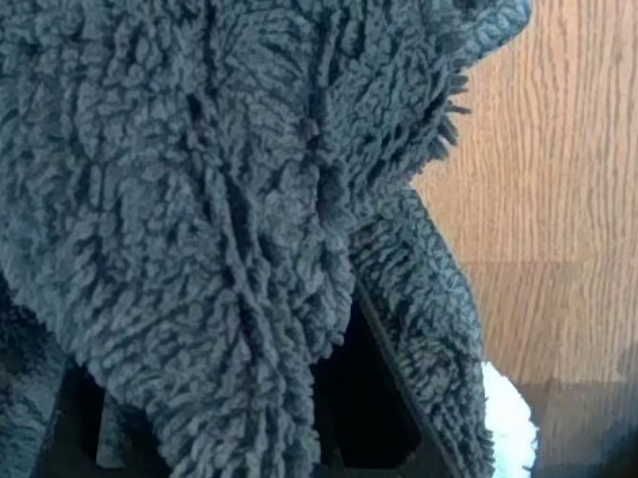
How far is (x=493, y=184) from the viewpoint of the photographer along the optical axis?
0.52 m

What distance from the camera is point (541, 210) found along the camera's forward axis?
535 mm

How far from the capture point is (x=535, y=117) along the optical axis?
0.51 meters

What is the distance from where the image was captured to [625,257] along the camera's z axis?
21.93 inches

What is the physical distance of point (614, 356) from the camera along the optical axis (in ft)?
1.92

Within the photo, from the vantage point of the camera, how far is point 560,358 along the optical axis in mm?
579

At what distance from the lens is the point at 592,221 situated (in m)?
0.54

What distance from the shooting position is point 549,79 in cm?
50.4

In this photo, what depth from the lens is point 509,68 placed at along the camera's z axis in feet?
1.63
